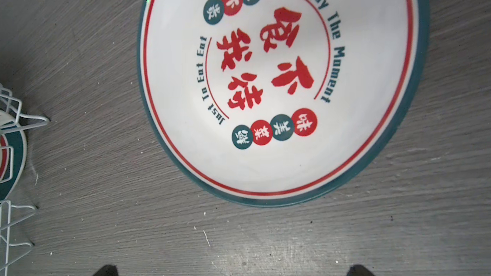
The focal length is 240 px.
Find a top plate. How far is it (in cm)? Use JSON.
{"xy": [285, 31], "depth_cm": 16.6}
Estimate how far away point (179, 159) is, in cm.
20.2
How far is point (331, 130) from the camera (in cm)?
15.8
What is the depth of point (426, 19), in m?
0.124
